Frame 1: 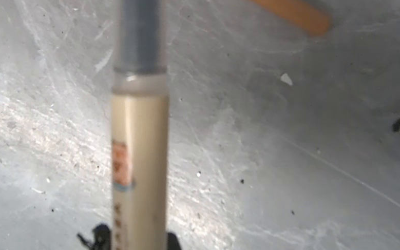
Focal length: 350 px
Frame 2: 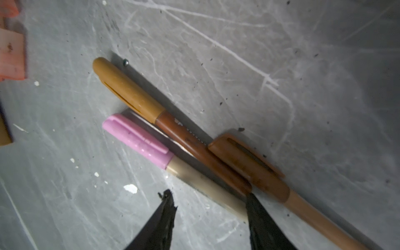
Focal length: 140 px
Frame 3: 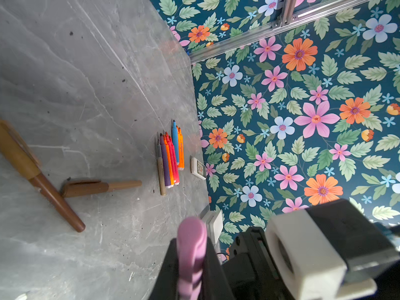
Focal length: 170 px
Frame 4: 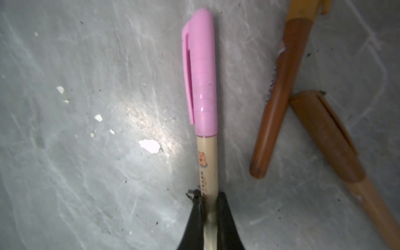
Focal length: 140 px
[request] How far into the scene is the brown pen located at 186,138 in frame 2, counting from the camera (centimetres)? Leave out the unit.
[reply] 9.6
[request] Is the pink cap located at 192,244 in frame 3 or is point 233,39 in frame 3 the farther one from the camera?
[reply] point 233,39 in frame 3
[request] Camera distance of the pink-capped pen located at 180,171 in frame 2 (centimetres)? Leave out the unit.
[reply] 10.2
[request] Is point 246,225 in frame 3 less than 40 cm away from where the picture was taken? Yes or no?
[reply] no
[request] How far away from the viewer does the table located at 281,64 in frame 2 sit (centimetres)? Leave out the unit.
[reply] 8.7
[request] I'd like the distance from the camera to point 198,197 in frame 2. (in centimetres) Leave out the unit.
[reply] 11.4
